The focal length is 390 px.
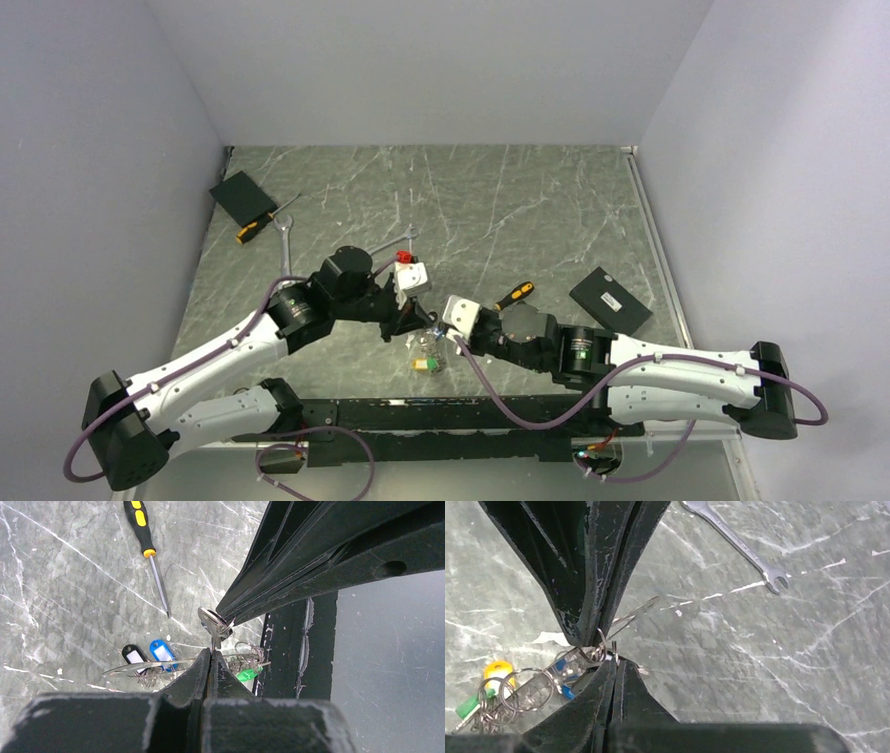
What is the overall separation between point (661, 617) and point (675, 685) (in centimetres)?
7.0

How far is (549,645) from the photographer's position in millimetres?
343

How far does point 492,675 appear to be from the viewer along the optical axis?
31.0cm

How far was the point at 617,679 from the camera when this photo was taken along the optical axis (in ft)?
0.393

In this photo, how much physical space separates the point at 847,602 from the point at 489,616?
443 mm

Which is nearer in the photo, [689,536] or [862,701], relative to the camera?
[689,536]

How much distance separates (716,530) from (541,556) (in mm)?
350

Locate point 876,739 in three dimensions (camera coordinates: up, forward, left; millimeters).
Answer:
(-131, 480, -243)

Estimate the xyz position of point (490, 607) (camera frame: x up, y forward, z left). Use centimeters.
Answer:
(1.7, 33.1, 15.5)

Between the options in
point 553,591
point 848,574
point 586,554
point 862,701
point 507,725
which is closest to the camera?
point 586,554

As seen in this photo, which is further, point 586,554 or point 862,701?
point 862,701

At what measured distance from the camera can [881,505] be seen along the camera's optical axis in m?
0.651

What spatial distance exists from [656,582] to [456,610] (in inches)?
7.67

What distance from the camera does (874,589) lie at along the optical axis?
57.2 cm

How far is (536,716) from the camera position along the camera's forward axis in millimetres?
295

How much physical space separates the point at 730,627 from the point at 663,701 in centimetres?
11.9

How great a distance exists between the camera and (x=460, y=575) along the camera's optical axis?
1.074ft

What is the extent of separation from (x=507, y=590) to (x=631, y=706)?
28.5cm

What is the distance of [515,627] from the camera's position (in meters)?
0.335

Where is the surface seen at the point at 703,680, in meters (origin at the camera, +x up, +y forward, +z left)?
(-0.053, 0.401, -0.035)

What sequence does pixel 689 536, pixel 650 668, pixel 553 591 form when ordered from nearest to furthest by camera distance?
pixel 553 591 < pixel 650 668 < pixel 689 536

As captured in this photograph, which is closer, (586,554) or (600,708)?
(600,708)

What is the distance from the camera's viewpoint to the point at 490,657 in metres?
0.318
